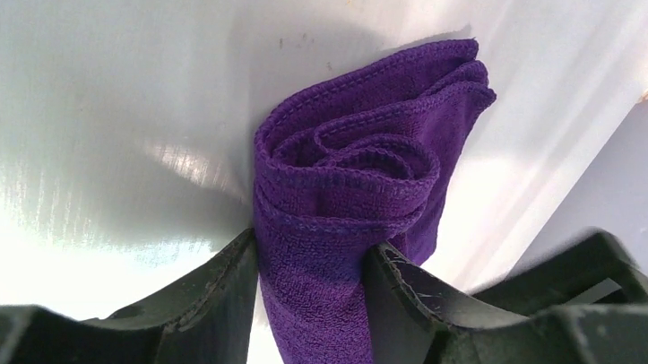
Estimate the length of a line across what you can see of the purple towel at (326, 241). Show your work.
True span: about 13.4 cm
Endpoints: (282, 355), (400, 52)
Span in pixels = sqrt((400 - 282)^2 + (355 - 52)^2) = 325 px
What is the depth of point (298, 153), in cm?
13.3
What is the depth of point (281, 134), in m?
0.129
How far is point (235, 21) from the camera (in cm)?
10.0
